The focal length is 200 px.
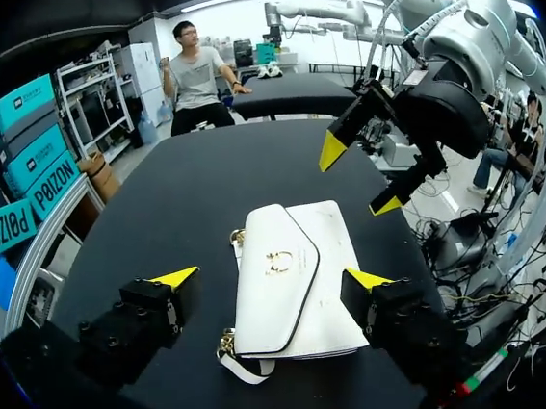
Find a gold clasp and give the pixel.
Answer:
[278, 262]

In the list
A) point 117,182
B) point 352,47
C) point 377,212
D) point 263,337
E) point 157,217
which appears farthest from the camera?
point 352,47

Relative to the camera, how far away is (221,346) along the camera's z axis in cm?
18.0

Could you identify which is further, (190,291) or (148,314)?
(190,291)

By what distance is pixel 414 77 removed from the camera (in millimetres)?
148

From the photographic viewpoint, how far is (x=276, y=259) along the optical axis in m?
0.227

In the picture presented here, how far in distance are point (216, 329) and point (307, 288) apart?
0.434ft

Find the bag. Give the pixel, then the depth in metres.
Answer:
(291, 291), 0.194 metres

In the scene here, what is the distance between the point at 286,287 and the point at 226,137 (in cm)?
57.4

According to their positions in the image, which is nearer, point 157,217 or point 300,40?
point 157,217

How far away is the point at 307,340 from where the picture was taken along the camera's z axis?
15.6 cm

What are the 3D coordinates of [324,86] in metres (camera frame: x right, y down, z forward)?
(0.360, -0.828, 1.226)

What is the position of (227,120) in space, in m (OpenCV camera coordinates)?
(-0.353, -0.655, 1.475)

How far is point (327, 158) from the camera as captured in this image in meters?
0.202

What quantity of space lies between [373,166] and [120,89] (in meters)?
4.166

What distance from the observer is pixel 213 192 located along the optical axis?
423 mm

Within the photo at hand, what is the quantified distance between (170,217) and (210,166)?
0.188 m

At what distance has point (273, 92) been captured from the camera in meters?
1.135

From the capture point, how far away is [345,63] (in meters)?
3.657
